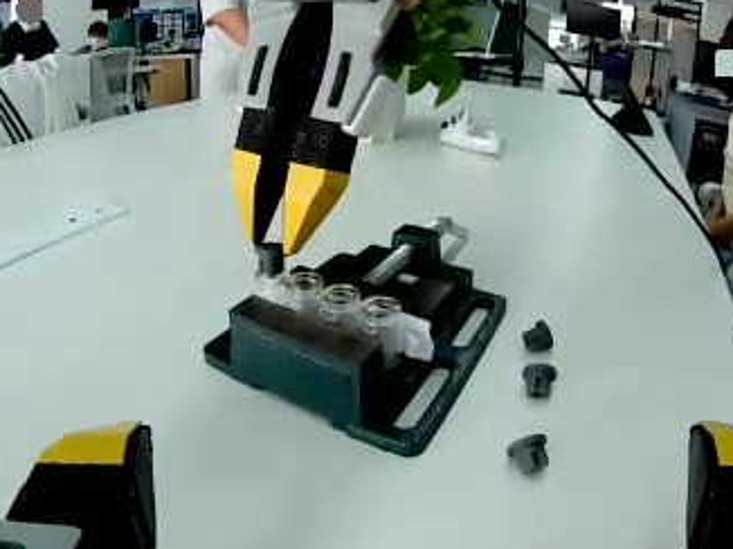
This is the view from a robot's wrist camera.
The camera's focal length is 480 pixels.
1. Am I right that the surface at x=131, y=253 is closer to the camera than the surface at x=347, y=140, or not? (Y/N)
N
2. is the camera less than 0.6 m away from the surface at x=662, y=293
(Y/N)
Y
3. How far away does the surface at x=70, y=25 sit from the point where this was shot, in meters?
Depth: 4.227 m.
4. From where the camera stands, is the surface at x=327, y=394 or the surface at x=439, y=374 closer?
The surface at x=327, y=394 is in front.
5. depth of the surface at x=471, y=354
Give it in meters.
That's 0.265 m.
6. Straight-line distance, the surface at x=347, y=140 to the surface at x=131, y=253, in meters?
That's roughly 0.259 m.
